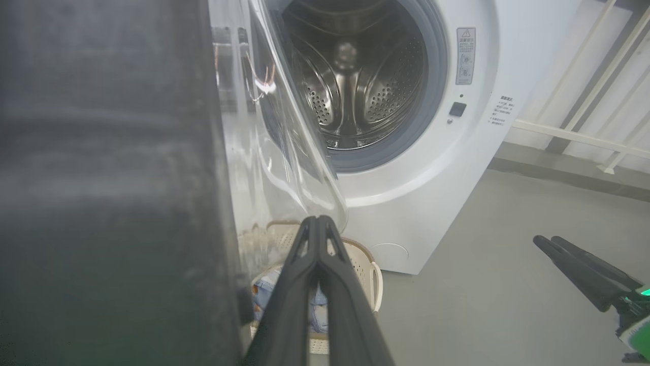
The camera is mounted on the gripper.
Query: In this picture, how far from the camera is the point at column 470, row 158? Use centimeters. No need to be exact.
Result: about 45 centimeters
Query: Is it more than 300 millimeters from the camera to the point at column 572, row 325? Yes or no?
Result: yes
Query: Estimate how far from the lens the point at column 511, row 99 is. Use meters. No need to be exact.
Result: about 0.38 meters
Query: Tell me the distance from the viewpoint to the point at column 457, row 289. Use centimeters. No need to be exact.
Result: about 66 centimeters
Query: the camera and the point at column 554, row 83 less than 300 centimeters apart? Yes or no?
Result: yes
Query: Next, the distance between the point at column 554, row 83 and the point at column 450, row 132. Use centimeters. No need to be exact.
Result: about 116 centimeters
